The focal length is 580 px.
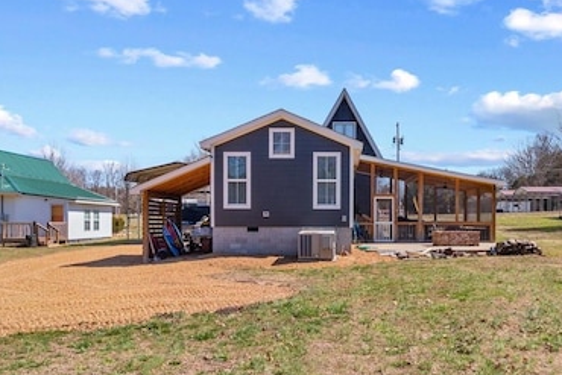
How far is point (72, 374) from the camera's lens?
5726mm

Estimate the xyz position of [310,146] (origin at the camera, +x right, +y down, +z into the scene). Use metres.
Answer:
(0.93, -1.22, 17.67)

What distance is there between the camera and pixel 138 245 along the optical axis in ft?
85.7

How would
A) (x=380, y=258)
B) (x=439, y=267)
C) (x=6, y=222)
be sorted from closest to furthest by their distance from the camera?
(x=439, y=267) → (x=380, y=258) → (x=6, y=222)

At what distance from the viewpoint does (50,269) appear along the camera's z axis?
51.0ft

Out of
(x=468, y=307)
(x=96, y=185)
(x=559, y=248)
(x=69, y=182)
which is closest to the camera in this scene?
(x=468, y=307)

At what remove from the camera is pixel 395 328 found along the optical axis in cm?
703

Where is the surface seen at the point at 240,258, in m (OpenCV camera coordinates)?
(-1.09, 1.98, 16.02)

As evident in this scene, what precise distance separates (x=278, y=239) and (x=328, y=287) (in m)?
7.09

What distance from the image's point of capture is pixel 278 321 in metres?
7.81

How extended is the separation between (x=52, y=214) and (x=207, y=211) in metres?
11.9

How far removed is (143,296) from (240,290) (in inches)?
67.1

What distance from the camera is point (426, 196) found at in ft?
78.5

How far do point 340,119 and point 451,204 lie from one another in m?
7.88

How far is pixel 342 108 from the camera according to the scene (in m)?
28.8

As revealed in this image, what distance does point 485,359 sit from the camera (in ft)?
18.1

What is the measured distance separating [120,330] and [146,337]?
0.64m

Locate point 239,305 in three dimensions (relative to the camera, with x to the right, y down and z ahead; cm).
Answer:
(-65, 188, 912)

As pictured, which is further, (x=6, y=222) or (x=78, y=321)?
(x=6, y=222)

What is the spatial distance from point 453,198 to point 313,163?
8.52 m

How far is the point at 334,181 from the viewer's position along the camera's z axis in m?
17.7

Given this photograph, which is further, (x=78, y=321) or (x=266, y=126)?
(x=266, y=126)

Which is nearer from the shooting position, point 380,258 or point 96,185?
point 380,258
